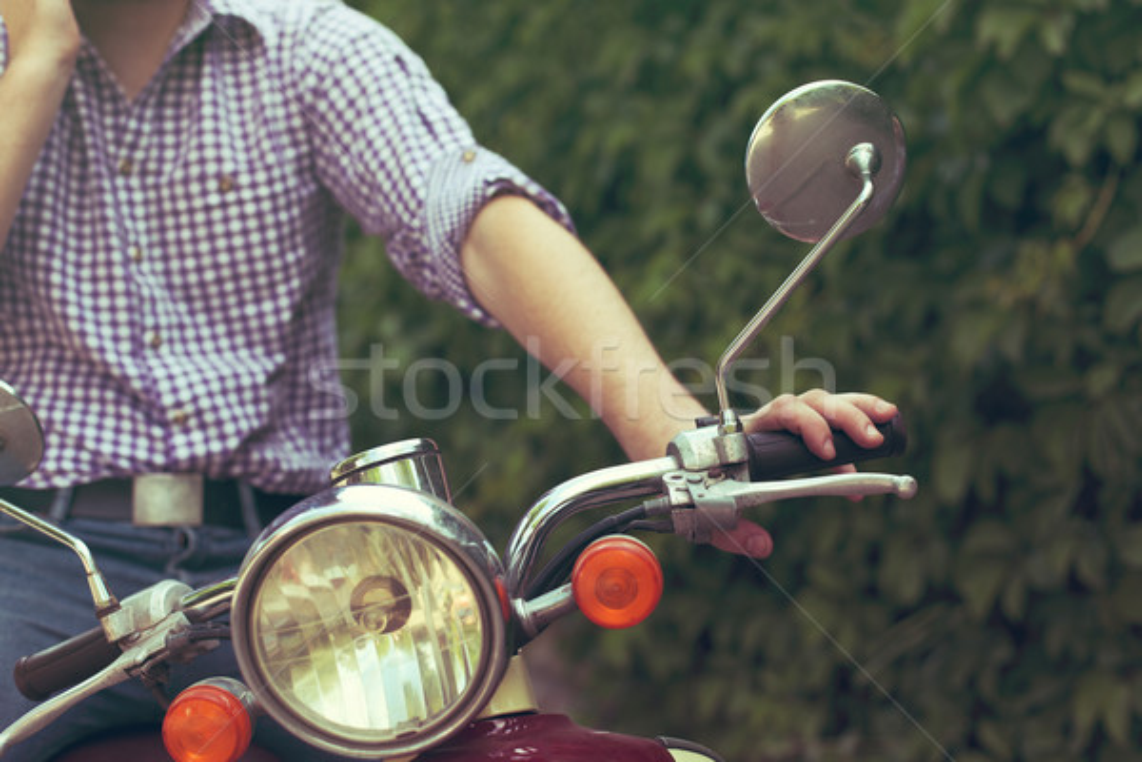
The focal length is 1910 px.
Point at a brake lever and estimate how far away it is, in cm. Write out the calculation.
Position in the image: (737, 496)
Endpoints: (670, 505), (914, 479)
Span in the image = sqrt((914 - 670)**2 + (505 - 479)**2) = 245 px
Real span ~ 16.2 cm
Distance = focal length * real span / span in the image = 1910 * 16.2 / 245 = 126.3 cm
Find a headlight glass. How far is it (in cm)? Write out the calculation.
Position in the image: (368, 631)
Endpoints: (250, 604), (486, 658)
Span in the image = sqrt((486 - 250)**2 + (658 - 604)**2) = 242 px
Real span ~ 15.0 cm
Distance = focal length * real span / span in the image = 1910 * 15.0 / 242 = 118.4 cm
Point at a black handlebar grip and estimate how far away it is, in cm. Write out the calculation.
Position in the image: (802, 460)
Endpoints: (750, 460), (906, 439)
Span in the image = sqrt((906 - 750)**2 + (460 - 439)**2) = 157 px
Real span ~ 10.7 cm
Distance = focal length * real span / span in the image = 1910 * 10.7 / 157 = 130.2 cm
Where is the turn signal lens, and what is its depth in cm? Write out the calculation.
Position in the image: (617, 581)
Endpoints: (606, 625), (627, 538)
Span in the image = sqrt((627 - 606)**2 + (625 - 538)**2) = 89 px
Real span ~ 5.8 cm
Distance = focal length * real span / span in the image = 1910 * 5.8 / 89 = 124.5 cm
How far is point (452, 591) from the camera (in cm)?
118.0
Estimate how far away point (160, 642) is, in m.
1.264
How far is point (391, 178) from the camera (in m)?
1.742
